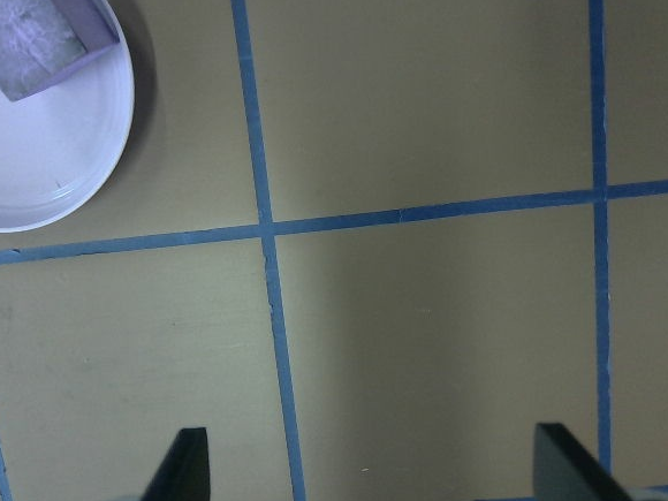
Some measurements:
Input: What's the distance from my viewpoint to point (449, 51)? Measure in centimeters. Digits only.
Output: 36.3
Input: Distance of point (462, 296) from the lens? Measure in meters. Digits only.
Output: 0.394
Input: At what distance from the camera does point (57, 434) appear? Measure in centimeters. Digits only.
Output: 42.1
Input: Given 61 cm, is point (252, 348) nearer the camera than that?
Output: yes
